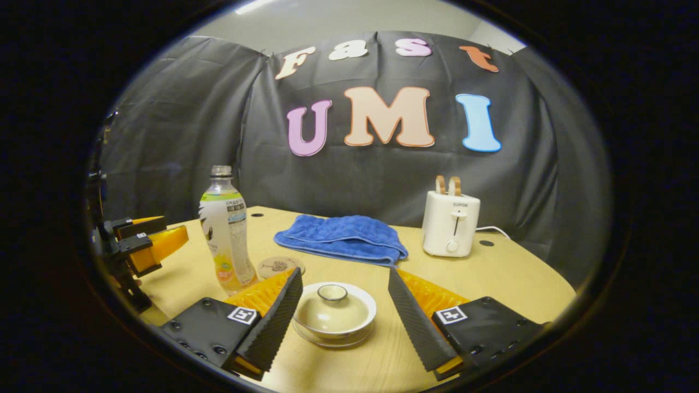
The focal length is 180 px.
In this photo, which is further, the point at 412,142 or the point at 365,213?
the point at 365,213

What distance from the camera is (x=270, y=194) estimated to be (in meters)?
0.991

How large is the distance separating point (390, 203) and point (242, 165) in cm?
101.9

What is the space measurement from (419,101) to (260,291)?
0.908 m

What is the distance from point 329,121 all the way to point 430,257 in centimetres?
81.9

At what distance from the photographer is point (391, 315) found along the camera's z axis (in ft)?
0.654

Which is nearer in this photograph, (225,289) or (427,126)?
(225,289)

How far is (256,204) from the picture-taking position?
3.393 ft

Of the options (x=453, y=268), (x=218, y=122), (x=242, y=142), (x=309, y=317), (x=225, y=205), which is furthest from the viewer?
(x=242, y=142)

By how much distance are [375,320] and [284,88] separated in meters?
1.383

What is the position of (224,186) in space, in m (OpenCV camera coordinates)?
(-0.161, -0.021, 0.181)

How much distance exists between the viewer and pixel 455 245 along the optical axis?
0.371 m

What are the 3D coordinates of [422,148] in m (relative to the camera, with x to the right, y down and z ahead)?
(0.317, -0.263, 0.698)

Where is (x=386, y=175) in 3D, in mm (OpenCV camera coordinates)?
(159, -130, 764)

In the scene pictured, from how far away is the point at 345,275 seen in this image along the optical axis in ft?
1.038

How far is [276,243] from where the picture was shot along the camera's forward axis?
44.5cm

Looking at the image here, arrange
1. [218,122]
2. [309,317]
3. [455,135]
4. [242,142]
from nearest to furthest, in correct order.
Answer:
[309,317] < [455,135] < [218,122] < [242,142]

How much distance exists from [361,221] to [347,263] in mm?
174

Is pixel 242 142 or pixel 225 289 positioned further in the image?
pixel 242 142

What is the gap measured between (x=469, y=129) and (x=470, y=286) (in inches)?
29.00

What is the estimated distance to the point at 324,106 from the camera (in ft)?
2.640

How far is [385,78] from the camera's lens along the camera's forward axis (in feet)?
2.223

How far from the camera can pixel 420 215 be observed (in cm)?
74.0
